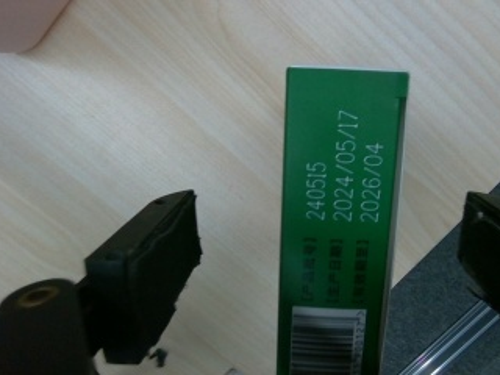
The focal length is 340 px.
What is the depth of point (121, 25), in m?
0.203
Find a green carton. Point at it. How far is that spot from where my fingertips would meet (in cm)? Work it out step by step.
Where the fingertips would meet: pixel (326, 206), depth ≈ 11.2 cm
Green carton: pixel (342, 227), depth ≈ 8.2 cm
Ahead = object depth − fingertip depth = 8.2 − 11.2 = -3.0 cm
Right of the fingertips ≈ 0.2 cm
Down from the fingertips ≈ 0.3 cm
Total distance = √(ahead² + right² + down²) = √((-3.0)² + 0.2² + 0.3²) = 3.0 cm
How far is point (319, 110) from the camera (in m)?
0.078
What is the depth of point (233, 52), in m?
0.208
